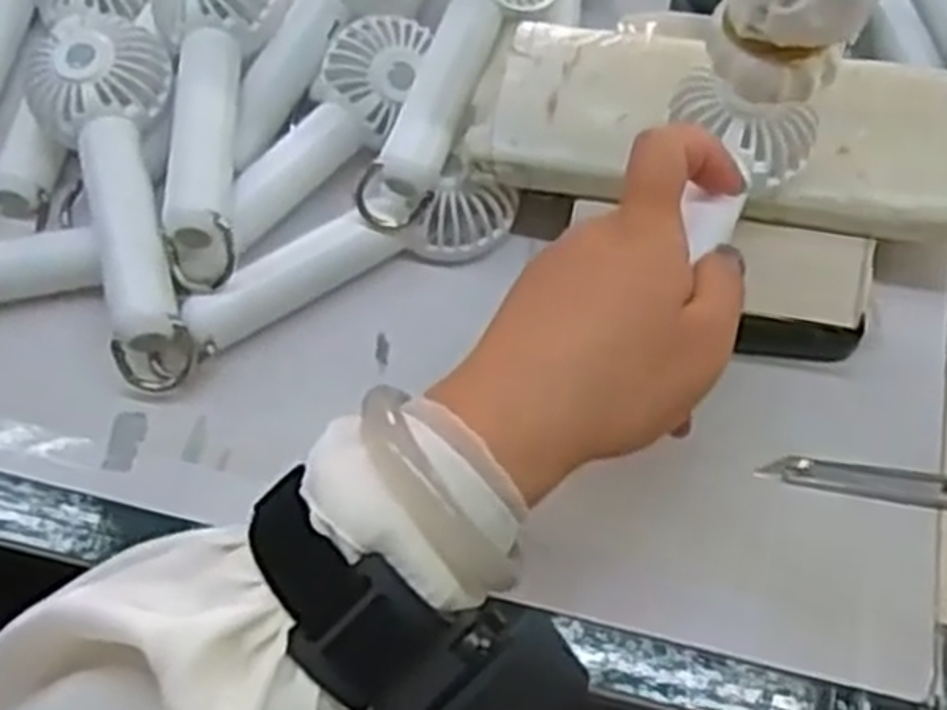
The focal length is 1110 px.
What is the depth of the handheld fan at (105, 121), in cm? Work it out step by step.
Edges: (105, 14), (133, 385)
Real size ≈ 15.0 cm
Size in pixels = √((133 − 105)² + (385 − 14)²) = 372 px
Depth = focal length × real size ÷ size in pixels = 1110 × 15.0 ÷ 372 = 44.8 cm
